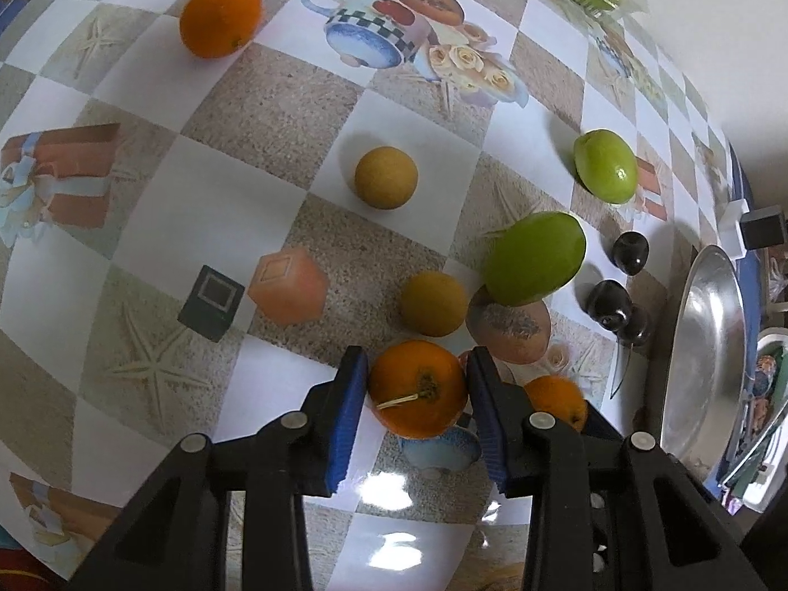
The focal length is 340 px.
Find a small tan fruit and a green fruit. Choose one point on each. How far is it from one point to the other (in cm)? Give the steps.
Small tan fruit: pixel (386, 175), depth ≈ 12.5 cm
Green fruit: pixel (539, 253), depth ≈ 13.3 cm
Difference in the image plane ≈ 6.8 cm
Depth difference = 13.3 - 12.5 = 0.8 cm
Straight-line distance = sqrt(difference in the image plane^2 + depth difference^2) = sqrt(6.8^2 + 0.8^2) = 6.8 cm
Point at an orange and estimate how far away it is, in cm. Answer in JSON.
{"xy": [418, 370], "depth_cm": 10.9}
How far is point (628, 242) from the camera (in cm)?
18.2
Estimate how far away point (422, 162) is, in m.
0.154
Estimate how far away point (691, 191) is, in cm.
26.9
